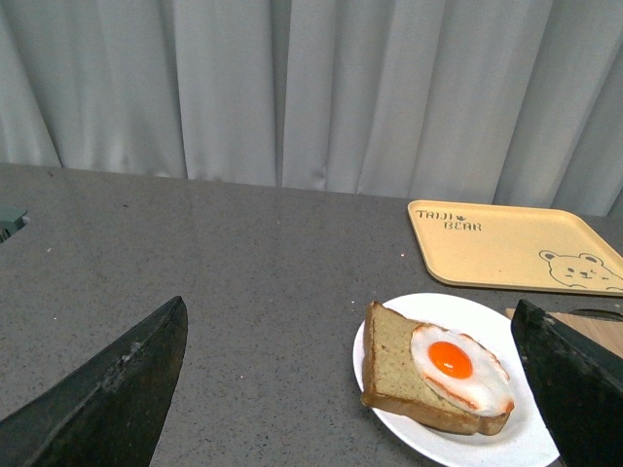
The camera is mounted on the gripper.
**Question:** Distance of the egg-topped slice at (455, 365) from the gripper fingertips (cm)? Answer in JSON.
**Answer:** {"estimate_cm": 30.8}

